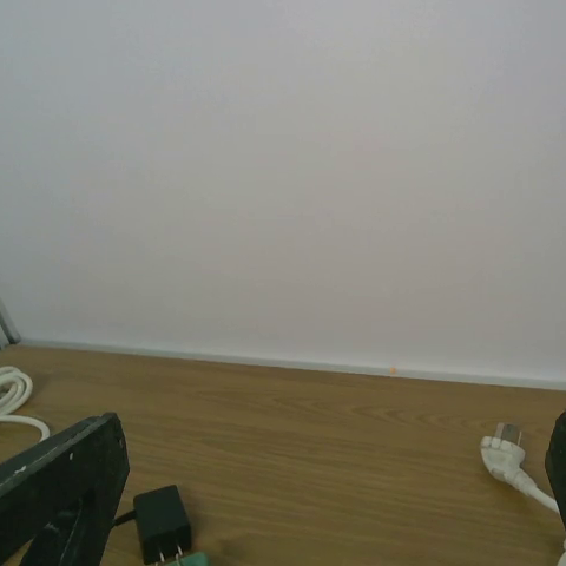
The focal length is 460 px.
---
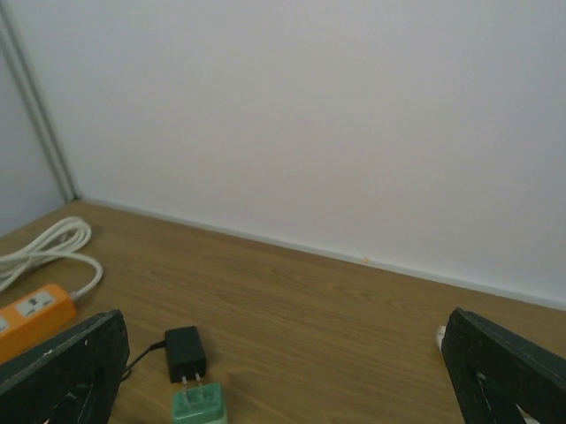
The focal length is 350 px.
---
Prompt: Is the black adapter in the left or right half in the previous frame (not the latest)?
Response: Left

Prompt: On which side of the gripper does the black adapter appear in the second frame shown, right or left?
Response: Left

